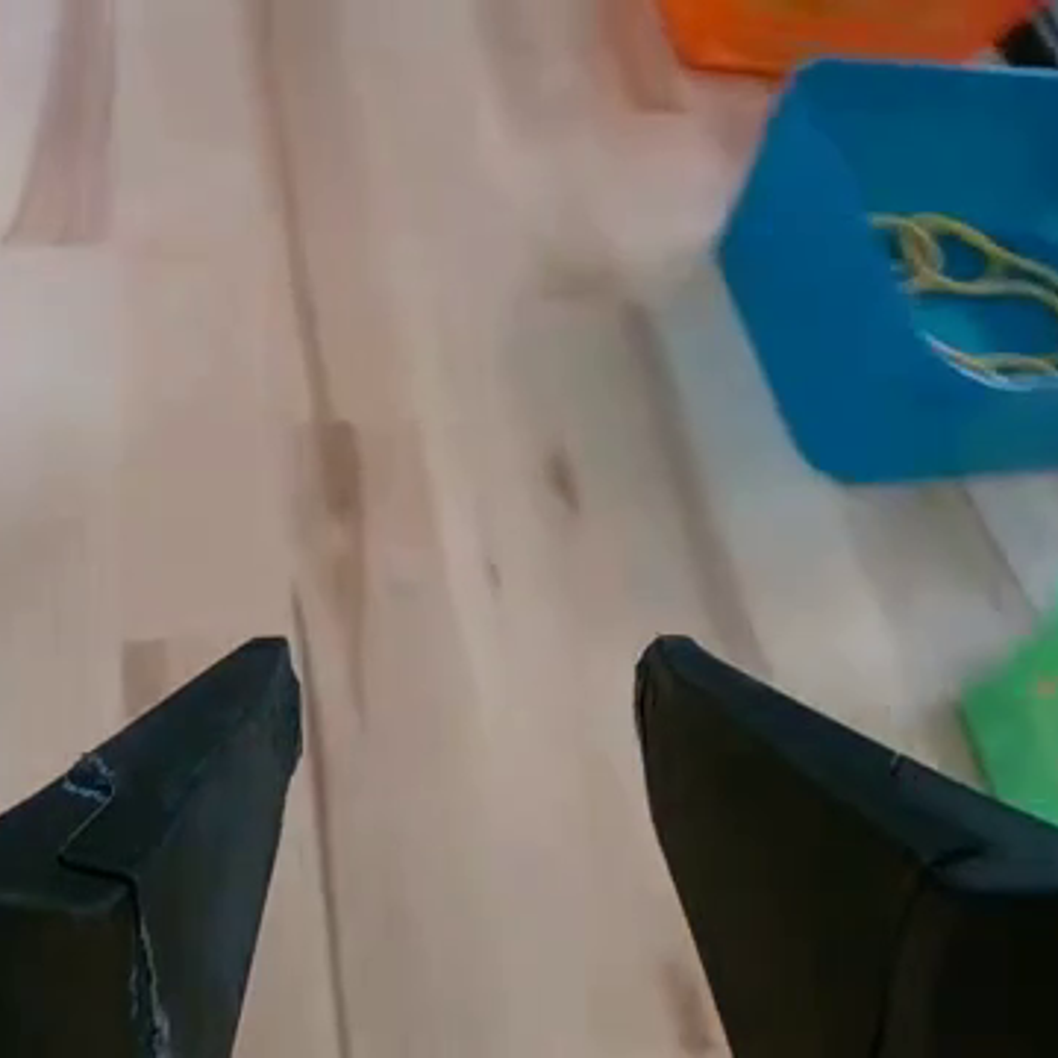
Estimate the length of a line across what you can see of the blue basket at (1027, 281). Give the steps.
True span ≈ 13.7 cm
Opposite edges: (1027, 72), (1027, 468)
Span in the image = 468 - 72 = 396 px
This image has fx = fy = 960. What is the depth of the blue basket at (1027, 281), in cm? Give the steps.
Distance from the camera = focal length · true span / span in the image = 960 · 13.7 / 396 = 33.2 cm
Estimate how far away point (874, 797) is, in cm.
6.9
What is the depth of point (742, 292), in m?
0.329
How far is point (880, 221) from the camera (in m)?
0.362
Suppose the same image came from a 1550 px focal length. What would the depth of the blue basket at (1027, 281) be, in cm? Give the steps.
Distance from the camera = focal length · true span / span in the image = 1550 · 13.7 / 396 = 53.6 cm
